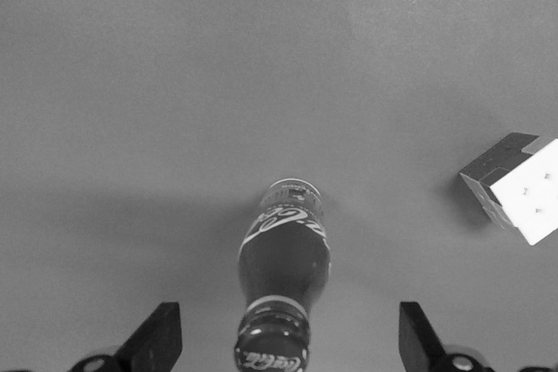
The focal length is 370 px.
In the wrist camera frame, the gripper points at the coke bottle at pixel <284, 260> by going up.
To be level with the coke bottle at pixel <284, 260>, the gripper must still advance twenty-five millimetres.
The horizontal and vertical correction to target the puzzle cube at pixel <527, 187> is one hundred sixty-five millimetres right and thirty-four millimetres up.
